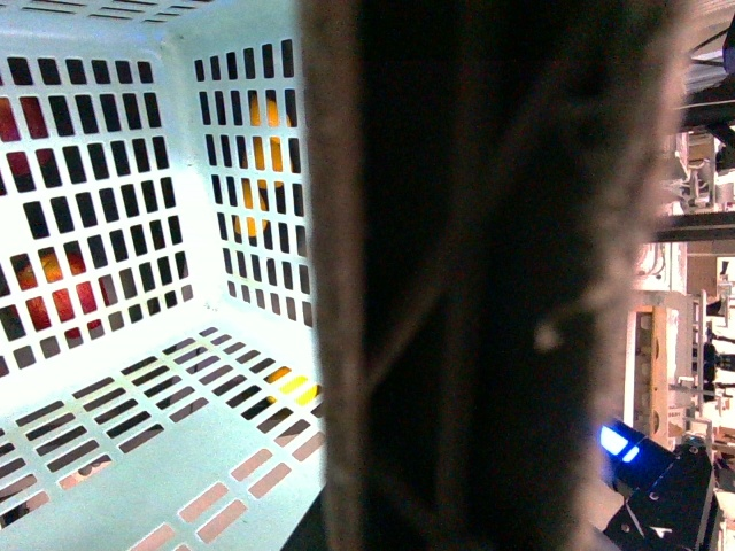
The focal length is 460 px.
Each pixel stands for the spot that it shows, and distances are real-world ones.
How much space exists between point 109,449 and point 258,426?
8.3 cm

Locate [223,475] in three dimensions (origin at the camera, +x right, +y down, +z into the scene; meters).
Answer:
(-0.076, 0.103, 0.242)

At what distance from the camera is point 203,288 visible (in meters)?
0.350

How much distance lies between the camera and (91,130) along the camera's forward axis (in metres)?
0.268

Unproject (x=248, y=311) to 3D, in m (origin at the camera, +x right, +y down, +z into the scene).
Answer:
(-0.087, 0.022, 0.337)

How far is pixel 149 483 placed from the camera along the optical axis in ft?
0.780

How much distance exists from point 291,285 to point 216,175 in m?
0.093

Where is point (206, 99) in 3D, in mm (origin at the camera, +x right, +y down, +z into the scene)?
(-102, -116, 290)

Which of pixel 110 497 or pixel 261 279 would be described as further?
pixel 261 279

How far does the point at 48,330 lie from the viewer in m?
0.279

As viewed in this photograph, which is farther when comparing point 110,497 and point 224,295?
point 224,295

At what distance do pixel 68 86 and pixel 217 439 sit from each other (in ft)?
0.706

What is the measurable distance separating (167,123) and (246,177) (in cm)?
6.9

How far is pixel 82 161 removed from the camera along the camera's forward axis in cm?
26.8

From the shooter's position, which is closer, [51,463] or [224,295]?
[51,463]

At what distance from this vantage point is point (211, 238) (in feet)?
1.107

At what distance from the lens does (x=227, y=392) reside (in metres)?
0.290

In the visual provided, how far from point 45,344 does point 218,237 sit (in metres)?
0.130

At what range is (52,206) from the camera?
26.2 cm

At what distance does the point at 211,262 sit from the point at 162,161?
7.9cm

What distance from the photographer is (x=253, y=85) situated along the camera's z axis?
10.41 inches
